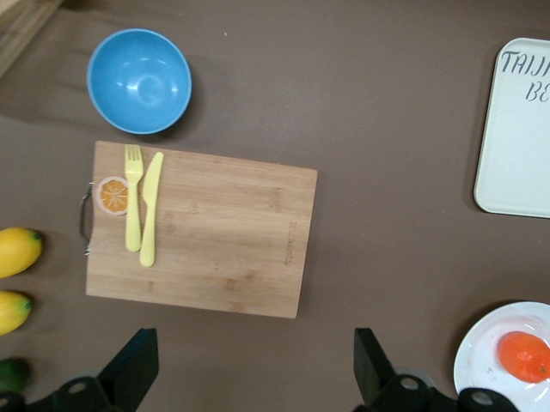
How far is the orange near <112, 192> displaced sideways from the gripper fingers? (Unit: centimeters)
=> The lateral offset of the orange near <112, 192> from the gripper fingertips is 23.5 cm left.
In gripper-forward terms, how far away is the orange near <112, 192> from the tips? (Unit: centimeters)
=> Moving straight along its axis, the tool tip reaches the level of the orange near <112, 192> after 33.2 cm.
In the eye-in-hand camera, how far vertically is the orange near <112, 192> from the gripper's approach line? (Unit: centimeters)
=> Measured in the wrist cam image, the orange near <112, 192>'s vertical distance from the end effector's aim line is 5.8 cm up.
